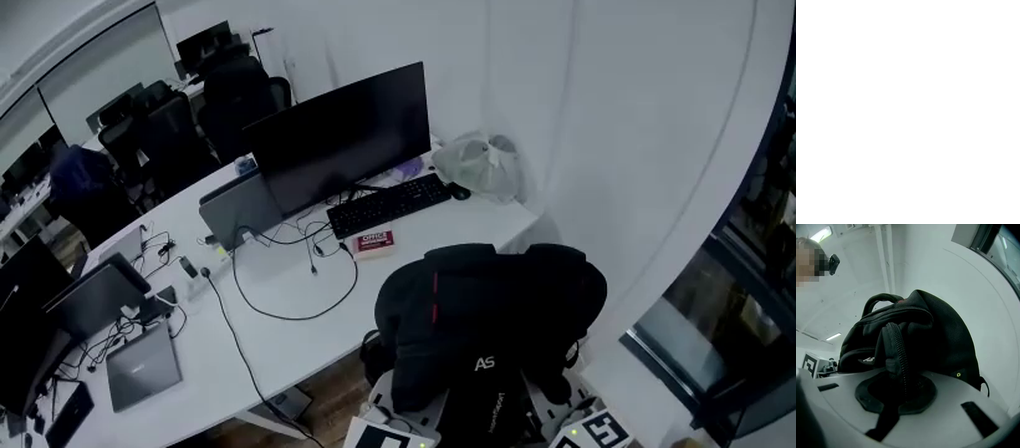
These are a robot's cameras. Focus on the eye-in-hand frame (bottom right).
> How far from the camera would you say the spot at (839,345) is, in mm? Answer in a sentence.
The camera sees the spot at (839,345) at a depth of 2785 mm.
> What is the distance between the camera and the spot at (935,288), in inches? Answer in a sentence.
From where the picture was taken, the spot at (935,288) is about 28.3 in away.
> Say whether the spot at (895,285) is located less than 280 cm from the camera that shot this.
yes
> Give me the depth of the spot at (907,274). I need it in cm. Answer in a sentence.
In this image, the depth of the spot at (907,274) is roughly 114.2 cm.
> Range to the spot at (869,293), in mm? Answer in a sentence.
The z-distance from the camera to the spot at (869,293) is 1835 mm.
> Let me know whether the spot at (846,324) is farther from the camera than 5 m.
no
